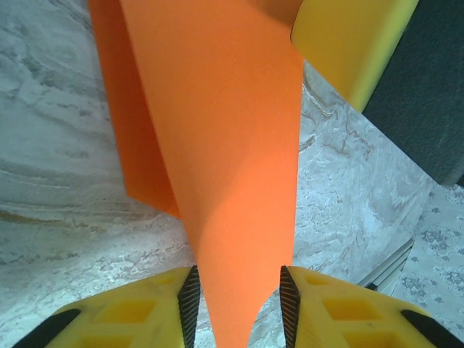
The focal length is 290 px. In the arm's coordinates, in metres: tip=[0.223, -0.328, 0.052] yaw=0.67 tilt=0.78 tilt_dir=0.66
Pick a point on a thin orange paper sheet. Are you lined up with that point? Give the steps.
Thin orange paper sheet: at (220, 68)
Going straight down, the gripper lands at: (172, 228)
Gap right in the picture ≈ 0.026 m
Gap up in the picture ≈ 0.061 m
Picture right, in the arm's axes = (cos(yaw), sin(yaw)) = (cos(0.67), sin(0.67)) = (0.784, 0.621)
Picture up, in the arm's axes = (-sin(yaw), cos(yaw)) = (-0.621, 0.784)
Move = gap right · picture right + gap up · picture up = 0.026 · (0.784, 0.621) + 0.061 · (-0.621, 0.784) = (-0.017, 0.064) m
Goal = tip + move = (0.223, -0.328) + (-0.017, 0.064) = (0.206, -0.264) m
Distance to move = √((-0.017)² + 0.064²) = 0.066 m
Lined up (within 0.02 m)? 0.066 ≥ 0.02, so no
